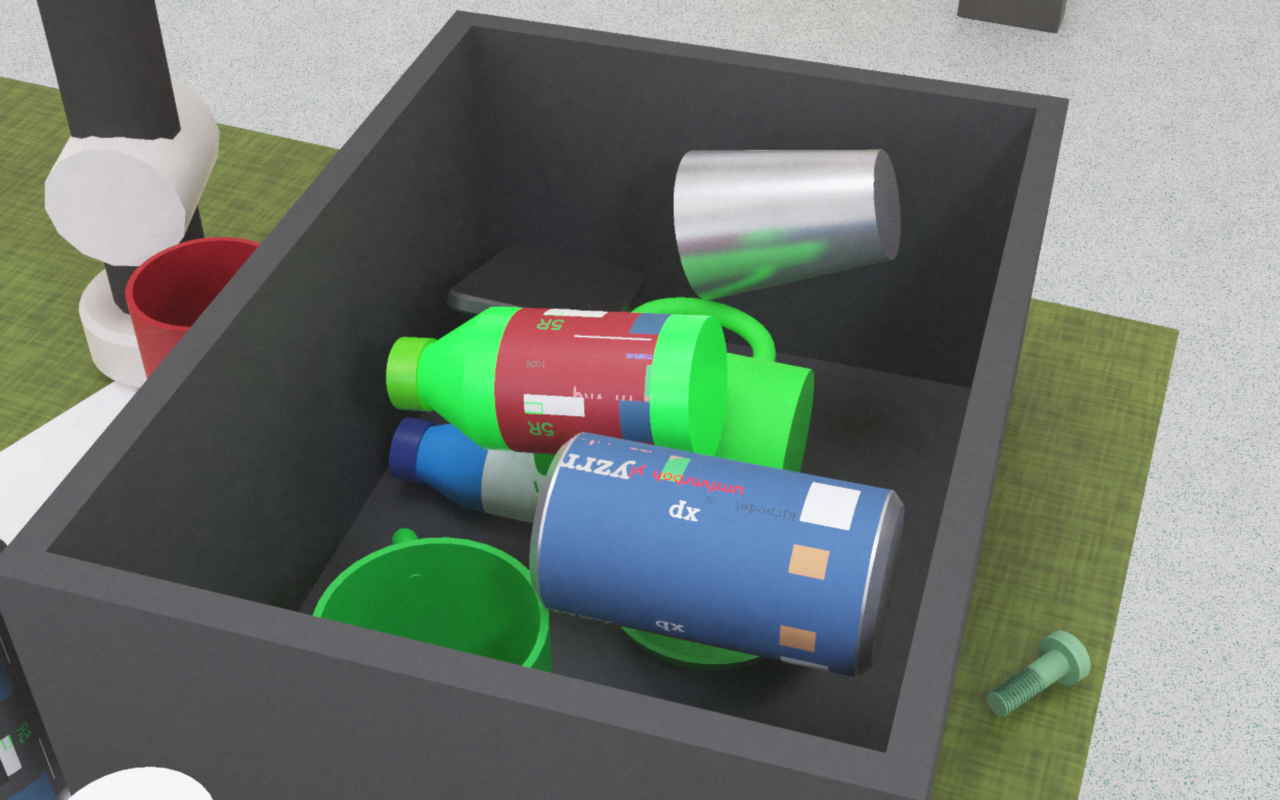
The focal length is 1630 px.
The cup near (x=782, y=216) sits 0.70 meters from the camera.
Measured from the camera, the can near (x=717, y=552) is 0.55 meters away.
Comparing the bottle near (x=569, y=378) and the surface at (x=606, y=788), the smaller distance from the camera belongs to the surface at (x=606, y=788).
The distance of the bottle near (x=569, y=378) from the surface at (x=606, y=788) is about 0.18 meters.
